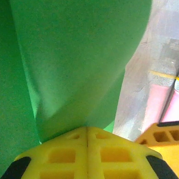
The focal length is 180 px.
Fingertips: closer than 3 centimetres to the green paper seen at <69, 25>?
No
